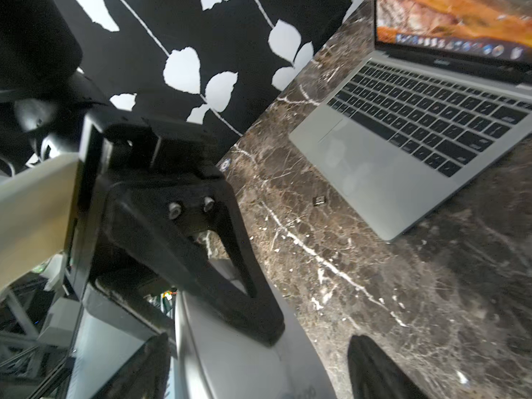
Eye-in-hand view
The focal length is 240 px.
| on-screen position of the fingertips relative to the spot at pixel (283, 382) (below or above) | Above. |
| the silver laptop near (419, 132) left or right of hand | Right. |
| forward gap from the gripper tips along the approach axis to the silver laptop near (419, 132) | 26.3 cm. |
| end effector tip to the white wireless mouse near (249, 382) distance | 1.4 cm. |
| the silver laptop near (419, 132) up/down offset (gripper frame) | Up: 2.6 cm. |
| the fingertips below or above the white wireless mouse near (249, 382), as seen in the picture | Above. |
